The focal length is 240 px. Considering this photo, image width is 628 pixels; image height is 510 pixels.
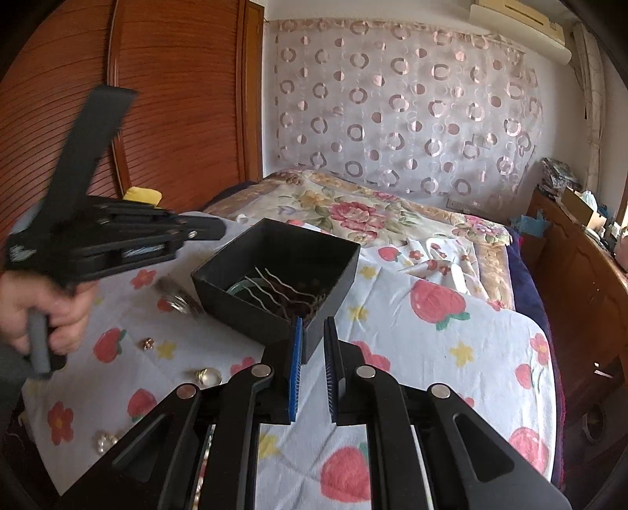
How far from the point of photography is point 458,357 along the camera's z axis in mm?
202

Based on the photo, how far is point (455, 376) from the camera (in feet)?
0.611

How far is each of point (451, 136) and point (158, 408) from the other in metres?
2.035

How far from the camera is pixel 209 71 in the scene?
76.3 cm

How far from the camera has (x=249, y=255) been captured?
0.932 feet

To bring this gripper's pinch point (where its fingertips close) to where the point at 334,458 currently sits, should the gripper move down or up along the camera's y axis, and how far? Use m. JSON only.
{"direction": "down", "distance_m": 0.106}

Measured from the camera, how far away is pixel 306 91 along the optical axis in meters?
1.667

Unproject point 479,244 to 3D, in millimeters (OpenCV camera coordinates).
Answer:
(742, -91, 888)

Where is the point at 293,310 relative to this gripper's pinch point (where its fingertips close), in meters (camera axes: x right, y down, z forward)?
(-0.020, 0.007, 0.097)

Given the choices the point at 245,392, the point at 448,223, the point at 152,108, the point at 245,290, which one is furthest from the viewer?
the point at 448,223

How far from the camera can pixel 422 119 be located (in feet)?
4.770

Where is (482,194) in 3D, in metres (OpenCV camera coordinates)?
(1.354, -0.556, 1.520)

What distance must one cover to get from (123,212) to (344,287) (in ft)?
0.713

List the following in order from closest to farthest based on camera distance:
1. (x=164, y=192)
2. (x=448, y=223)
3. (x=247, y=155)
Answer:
(x=164, y=192)
(x=448, y=223)
(x=247, y=155)

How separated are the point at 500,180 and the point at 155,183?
220.2 cm

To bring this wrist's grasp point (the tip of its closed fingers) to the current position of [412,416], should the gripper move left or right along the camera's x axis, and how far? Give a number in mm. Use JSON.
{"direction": "right", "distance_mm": 33}

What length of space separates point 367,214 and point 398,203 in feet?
0.788

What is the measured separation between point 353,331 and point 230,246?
158 millimetres

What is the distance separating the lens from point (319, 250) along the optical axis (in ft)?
0.899

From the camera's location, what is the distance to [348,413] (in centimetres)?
6.7

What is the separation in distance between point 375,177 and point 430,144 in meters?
0.550

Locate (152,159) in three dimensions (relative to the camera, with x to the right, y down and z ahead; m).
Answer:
(-0.623, -0.406, 0.720)

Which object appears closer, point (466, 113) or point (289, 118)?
point (466, 113)

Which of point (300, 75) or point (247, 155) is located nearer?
point (247, 155)

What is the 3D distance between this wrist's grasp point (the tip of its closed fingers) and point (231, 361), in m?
0.117

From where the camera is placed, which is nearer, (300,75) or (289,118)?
(300,75)

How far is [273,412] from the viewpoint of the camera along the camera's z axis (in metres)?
0.065
